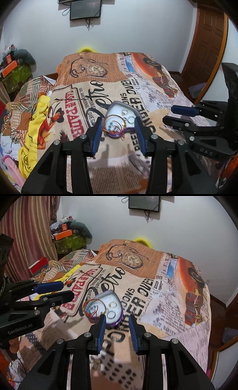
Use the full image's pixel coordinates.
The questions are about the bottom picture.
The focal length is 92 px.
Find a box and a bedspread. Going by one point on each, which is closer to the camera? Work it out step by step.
Box: at (104, 305), depth ≈ 24.4 cm
Bedspread: at (163, 300), depth ≈ 27.0 cm
Comparison: 24.4 < 27.0
Closer: box
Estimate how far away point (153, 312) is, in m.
0.238
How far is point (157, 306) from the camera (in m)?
0.257
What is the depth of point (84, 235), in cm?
132.3
